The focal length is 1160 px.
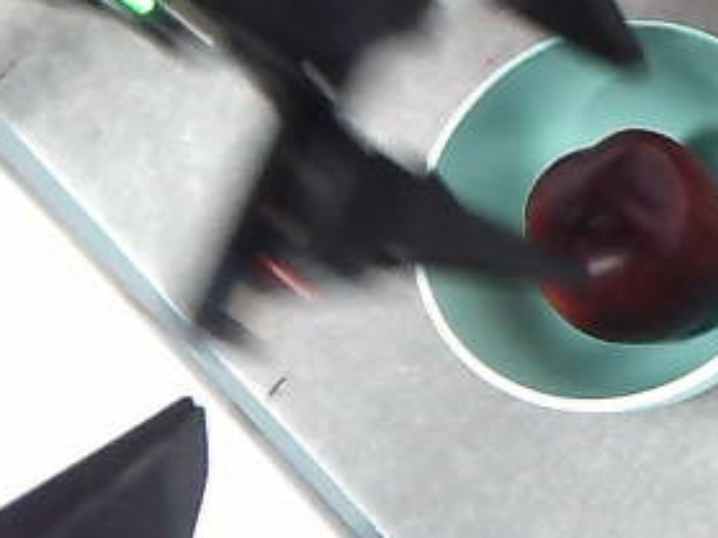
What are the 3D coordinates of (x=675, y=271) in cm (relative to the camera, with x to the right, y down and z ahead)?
(8.7, 0.1, 31.4)

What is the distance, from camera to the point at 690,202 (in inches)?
12.40

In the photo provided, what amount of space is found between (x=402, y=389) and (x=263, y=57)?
7.52 inches

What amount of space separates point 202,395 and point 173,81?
14.0 cm

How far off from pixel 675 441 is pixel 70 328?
0.806 feet

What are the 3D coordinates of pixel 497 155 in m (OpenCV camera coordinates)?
(0.042, -0.034, 0.351)

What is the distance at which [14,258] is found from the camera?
1.664 ft

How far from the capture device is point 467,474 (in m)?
0.379

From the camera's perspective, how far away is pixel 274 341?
1.417 ft

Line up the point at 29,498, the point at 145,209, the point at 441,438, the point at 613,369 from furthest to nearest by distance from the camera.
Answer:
the point at 145,209 > the point at 441,438 > the point at 613,369 > the point at 29,498

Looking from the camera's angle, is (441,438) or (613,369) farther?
(441,438)

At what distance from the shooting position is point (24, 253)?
50.5cm

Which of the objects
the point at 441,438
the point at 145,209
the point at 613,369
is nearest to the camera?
the point at 613,369

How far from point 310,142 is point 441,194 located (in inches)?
1.34

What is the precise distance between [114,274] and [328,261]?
0.804ft

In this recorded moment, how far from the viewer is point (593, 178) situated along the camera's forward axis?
31.8 cm

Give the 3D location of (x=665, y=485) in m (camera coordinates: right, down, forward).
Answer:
(0.091, 0.065, 0.346)

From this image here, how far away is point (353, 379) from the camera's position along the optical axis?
41.1 cm

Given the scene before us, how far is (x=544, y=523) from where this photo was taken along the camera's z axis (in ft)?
1.185

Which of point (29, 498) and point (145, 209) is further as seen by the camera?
point (145, 209)

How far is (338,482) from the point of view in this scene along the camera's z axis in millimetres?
402

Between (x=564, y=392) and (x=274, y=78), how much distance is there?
0.125 meters
